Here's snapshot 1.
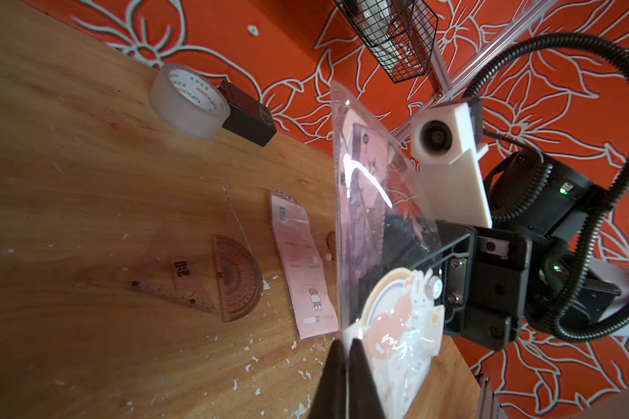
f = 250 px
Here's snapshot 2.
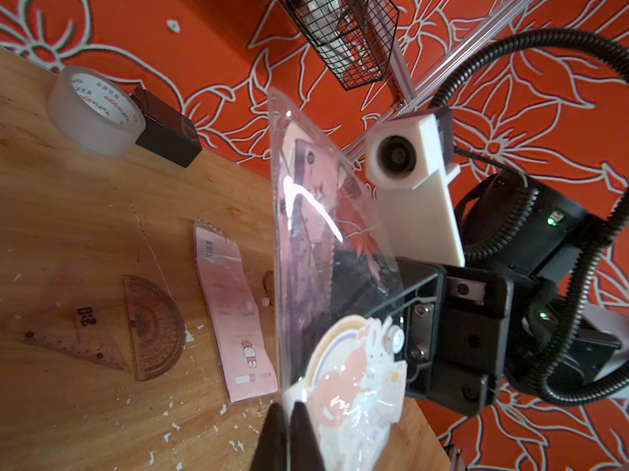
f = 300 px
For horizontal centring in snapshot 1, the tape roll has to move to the right.
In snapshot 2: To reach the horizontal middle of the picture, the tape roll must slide right.
